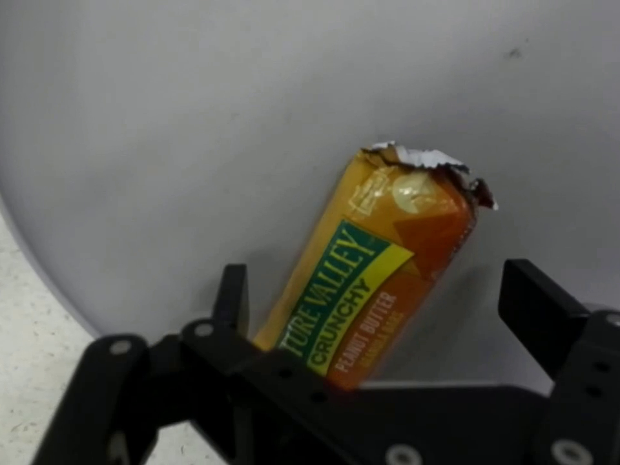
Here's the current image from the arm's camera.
**i need the depth for the granola bar at (369, 272)
Use centimetres. (Use "n/a" if it's out of view.)**
14.8

**Estimate the camera's range to the grey plate at (126, 162). Use centimetres. (Use "n/a" if it's out of view.)**
16.1

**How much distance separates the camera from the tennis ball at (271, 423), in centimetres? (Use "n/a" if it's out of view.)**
n/a

**What depth would a depth sensor at the camera report for the point at (131, 232), in centimetres?**
17.0

